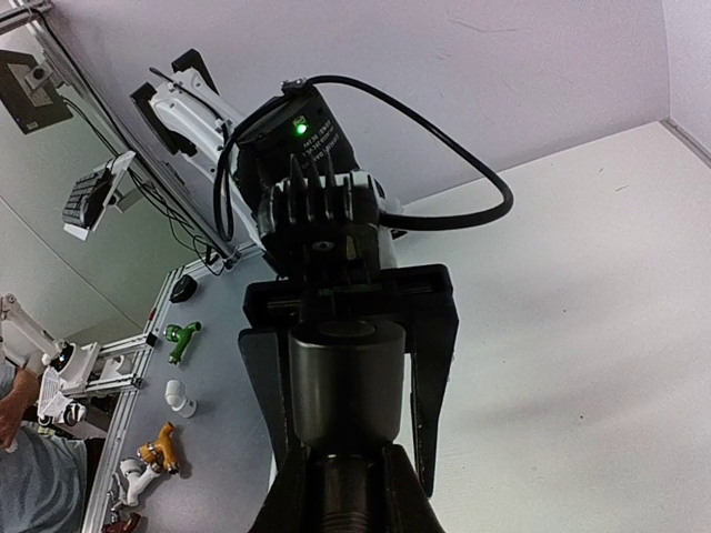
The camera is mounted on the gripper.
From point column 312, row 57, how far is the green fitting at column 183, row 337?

605 mm

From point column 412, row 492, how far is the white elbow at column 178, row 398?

639 mm

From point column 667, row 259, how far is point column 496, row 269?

263 mm

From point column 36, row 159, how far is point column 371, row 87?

1415 mm

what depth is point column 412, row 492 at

69 mm

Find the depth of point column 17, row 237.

1411 mm

